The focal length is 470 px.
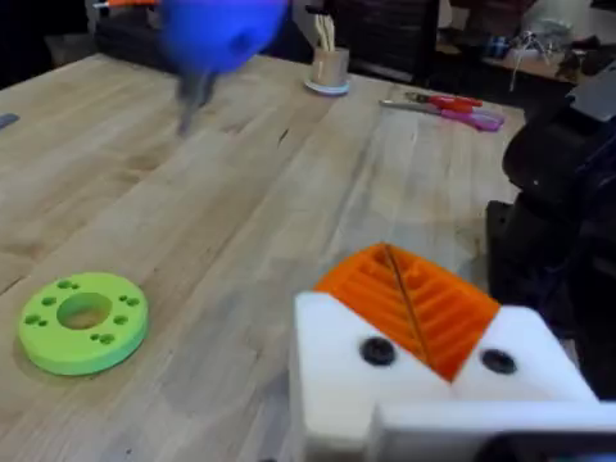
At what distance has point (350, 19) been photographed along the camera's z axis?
171.1 cm

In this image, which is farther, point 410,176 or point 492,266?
point 410,176

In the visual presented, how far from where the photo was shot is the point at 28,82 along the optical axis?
69.9 cm

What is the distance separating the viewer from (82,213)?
45.4cm

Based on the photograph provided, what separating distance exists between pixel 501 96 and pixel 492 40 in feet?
0.730

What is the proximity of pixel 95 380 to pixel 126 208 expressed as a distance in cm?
21.1

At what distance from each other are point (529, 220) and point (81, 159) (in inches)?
19.11

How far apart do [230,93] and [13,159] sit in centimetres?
36.1

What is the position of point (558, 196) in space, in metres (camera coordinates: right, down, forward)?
(0.200, -0.027, 0.391)

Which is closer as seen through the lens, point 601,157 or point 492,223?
point 601,157

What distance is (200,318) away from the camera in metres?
0.367

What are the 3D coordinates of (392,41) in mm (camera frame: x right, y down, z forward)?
(295, -669, 1687)

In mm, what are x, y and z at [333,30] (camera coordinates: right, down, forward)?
(42, -345, 813)

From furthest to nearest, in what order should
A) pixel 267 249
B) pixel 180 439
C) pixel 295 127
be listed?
pixel 295 127 → pixel 267 249 → pixel 180 439

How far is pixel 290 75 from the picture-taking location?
88.3cm

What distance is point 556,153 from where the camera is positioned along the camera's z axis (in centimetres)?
38.4

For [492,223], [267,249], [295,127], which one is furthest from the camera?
[295,127]

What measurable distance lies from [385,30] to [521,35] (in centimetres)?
72.6

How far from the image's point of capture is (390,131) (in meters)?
0.727

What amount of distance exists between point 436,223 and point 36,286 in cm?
40.5

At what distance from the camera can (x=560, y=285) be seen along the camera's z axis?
44.3 cm

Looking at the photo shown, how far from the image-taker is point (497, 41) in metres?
1.930

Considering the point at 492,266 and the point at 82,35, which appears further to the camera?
the point at 82,35
